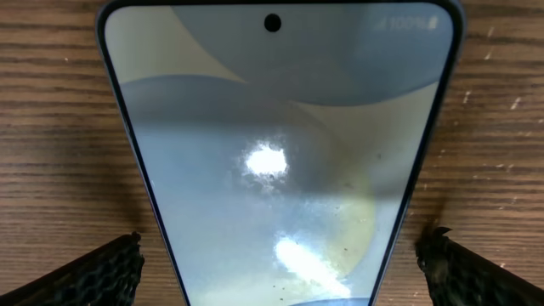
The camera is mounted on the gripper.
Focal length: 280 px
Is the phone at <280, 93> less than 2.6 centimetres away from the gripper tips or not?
no

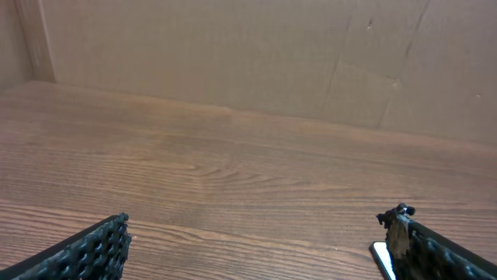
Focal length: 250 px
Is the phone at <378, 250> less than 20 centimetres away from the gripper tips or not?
no

